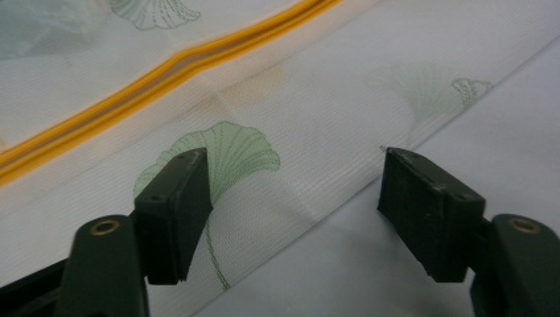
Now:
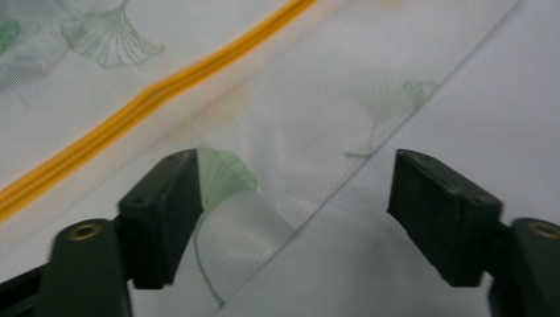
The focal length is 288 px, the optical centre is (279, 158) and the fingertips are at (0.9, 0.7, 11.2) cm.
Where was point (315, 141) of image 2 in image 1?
[352, 131]
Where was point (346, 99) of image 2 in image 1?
[389, 90]
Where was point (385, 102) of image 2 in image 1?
[430, 97]
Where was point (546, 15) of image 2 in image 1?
out of view
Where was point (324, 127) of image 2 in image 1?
[363, 117]
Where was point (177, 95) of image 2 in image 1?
[211, 67]
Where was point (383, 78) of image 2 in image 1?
[431, 72]
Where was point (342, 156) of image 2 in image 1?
[377, 149]
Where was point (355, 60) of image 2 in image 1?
[403, 48]
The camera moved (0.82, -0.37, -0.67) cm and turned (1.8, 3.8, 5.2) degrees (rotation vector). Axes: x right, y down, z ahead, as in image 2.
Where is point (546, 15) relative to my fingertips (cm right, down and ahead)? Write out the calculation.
Match in image 1: out of view, so can't triangulate
Depth ≈ 16.2 cm
Right of the camera = (x - centre x) · depth / focal length = (546 - 279) · 16.2 / 288 = 15.0 cm
Down from the camera = (y - centre y) · depth / focal length = (15 - 158) · 16.2 / 288 = -8.0 cm
From the fingertips = (right, down, depth) - fingertips = (15.0, -8.0, 16.2) - (0.9, 0.7, 11.2) = (14.1, -8.7, 5.0) cm
Would closing now pinch that exact spot? no
